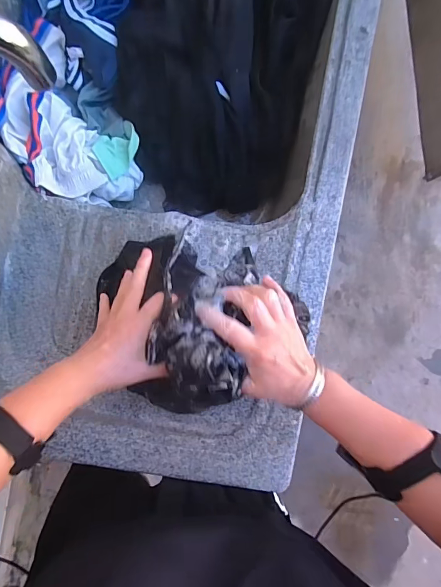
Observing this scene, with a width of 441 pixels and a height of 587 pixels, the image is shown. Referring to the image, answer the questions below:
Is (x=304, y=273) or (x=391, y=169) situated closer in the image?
(x=304, y=273)

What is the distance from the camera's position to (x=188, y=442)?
1.640 ft

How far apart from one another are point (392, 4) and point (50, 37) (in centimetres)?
121.8

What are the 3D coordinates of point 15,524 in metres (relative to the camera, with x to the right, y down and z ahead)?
(-0.641, 0.722, 1.136)

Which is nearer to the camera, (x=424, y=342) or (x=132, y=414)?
(x=132, y=414)

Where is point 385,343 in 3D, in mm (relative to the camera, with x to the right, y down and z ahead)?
(561, 179, 1389)

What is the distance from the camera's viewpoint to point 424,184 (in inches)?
55.79

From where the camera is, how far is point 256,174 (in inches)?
25.66

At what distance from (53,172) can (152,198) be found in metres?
0.167

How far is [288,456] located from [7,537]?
1.098 metres

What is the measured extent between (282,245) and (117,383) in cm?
28.1

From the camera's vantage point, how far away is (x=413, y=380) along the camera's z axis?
138.6 cm

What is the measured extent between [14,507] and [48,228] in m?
1.048

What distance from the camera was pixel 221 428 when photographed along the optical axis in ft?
1.683

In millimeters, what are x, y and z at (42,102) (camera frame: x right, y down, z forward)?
(-258, -272, 568)

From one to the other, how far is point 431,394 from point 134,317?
1.304 m

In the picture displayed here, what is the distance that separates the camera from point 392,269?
1.409 metres

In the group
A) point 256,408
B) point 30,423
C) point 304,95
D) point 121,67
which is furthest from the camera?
point 304,95

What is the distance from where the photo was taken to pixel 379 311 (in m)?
1.389

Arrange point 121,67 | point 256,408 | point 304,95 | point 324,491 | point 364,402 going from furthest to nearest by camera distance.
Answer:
point 324,491
point 304,95
point 121,67
point 256,408
point 364,402

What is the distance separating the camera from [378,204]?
1.426 metres

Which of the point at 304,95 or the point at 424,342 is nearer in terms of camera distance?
the point at 304,95

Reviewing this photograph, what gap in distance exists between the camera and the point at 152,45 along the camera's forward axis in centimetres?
56.0
